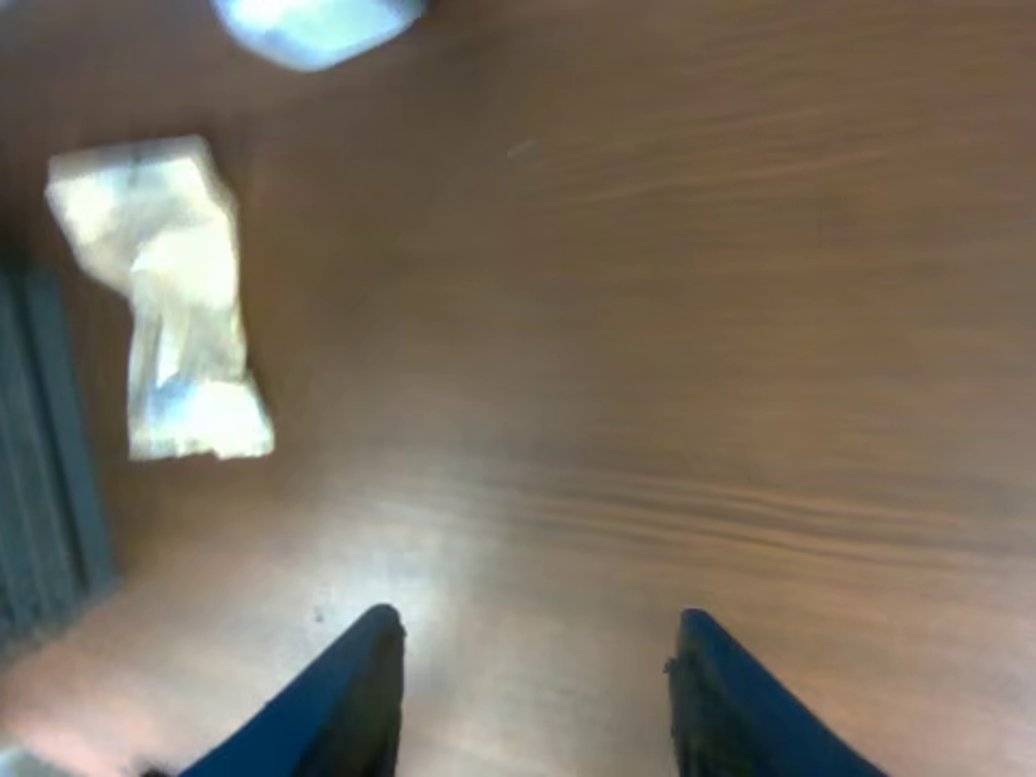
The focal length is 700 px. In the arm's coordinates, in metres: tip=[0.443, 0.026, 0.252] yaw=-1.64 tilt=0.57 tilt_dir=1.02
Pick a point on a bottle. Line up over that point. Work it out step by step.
Bottle: pixel (309, 33)
Where the gripper would land: (820, 375)
Offset right in the image ≈ -0.272 m
Offset up in the image ≈ 0.176 m
Image right, in the arm's axes = (cos(yaw), sin(yaw)) = (cos(-1.64), sin(-1.64)) = (-0.069, -0.998)
Image up, in the arm's axes = (-sin(yaw), cos(yaw)) = (0.998, -0.069)
Move = offset right · image right + offset up · image up = -0.272 · (-0.069, -0.998) + 0.176 · (0.998, -0.069) = (0.194, 0.259) m
New position = tip + move = (0.443, 0.026) + (0.194, 0.259) = (0.637, 0.285) m
Distance to move = √(0.194² + 0.259²) = 0.324 m
Lined up before moving (within 0.02 m)? 0.324 ≥ 0.02, so no
